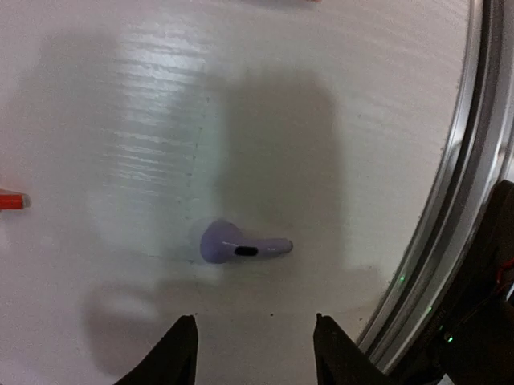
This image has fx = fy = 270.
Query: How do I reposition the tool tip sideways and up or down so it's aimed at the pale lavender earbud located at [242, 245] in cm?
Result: 0.5 left, then 2.8 up
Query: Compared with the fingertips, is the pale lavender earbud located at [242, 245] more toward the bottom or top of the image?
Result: top
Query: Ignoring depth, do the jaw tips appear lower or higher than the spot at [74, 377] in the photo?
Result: higher
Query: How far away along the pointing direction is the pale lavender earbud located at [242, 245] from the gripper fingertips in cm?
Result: 1.8
